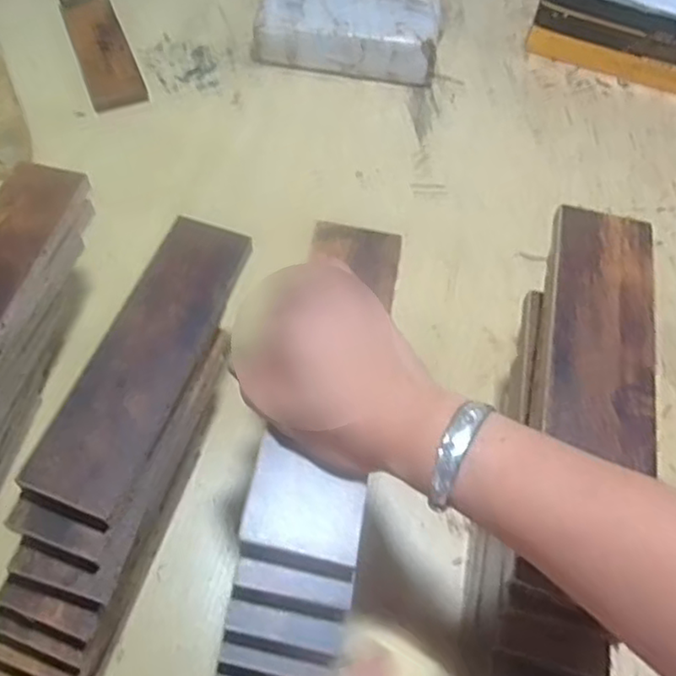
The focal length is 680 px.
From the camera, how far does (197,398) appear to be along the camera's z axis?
0.48 meters

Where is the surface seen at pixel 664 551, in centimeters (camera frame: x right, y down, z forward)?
(11.9, 7.8, 27.1)

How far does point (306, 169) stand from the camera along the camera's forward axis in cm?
72.7

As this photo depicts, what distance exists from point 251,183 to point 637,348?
1.413 ft

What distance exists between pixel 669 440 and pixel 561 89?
1.428ft

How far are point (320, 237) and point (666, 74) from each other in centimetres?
56.7

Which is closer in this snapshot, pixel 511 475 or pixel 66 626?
pixel 511 475

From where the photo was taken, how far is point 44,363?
541 millimetres

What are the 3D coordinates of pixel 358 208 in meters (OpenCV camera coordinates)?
(0.020, -0.134, 0.696)

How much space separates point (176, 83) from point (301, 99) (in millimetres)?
149

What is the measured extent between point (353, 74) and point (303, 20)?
8.3 cm

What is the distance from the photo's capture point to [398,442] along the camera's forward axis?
0.34 m

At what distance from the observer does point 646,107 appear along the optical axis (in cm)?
79.8

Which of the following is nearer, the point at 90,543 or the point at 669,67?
the point at 90,543

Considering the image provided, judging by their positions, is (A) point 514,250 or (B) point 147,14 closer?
(A) point 514,250

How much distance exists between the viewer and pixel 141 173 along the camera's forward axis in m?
0.69

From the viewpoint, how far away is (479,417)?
338 mm

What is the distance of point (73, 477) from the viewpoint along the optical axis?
38.4cm

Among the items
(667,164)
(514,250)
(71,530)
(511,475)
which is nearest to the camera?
(511,475)

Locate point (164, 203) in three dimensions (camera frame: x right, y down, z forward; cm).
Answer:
(-18.1, -14.0, 68.3)

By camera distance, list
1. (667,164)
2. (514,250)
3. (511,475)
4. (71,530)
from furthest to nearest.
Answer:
(667,164), (514,250), (71,530), (511,475)

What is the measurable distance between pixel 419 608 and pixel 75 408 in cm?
27.7

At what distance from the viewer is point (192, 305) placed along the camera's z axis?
45.0 centimetres
